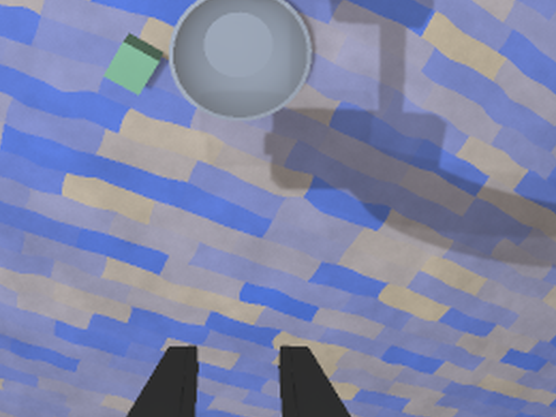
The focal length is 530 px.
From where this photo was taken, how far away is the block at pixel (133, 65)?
Roughly 35.2 cm from the viewpoint.
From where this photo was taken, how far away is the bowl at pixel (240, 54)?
Roughly 38.2 cm from the viewpoint.
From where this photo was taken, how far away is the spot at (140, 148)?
Roughly 41.5 cm from the viewpoint.
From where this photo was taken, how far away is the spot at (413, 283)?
Roughly 51.9 cm from the viewpoint.
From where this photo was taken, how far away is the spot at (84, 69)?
Roughly 37.6 cm from the viewpoint.
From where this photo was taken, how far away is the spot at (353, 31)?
Roughly 38.5 cm from the viewpoint.
